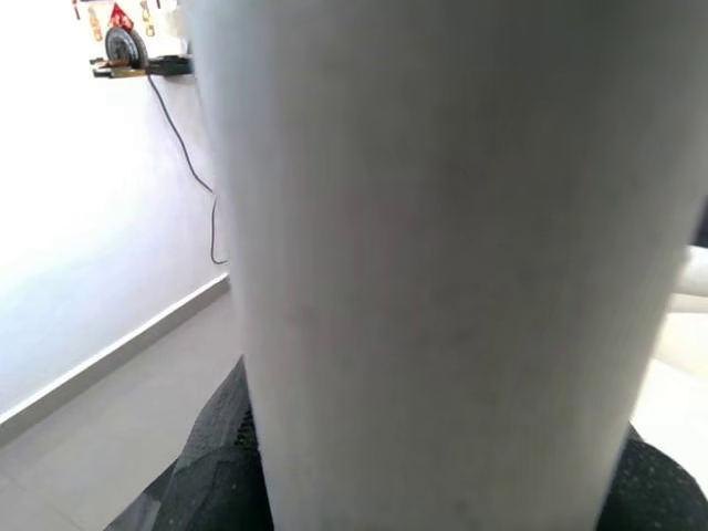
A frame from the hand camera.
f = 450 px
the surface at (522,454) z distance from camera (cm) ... 5.9
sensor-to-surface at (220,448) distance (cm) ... 6.3
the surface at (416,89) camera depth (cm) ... 4.3
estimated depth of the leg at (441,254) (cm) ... 4.8
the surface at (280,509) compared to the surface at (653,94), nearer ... surface at (653,94)
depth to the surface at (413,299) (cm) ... 5.0
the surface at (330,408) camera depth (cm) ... 5.7
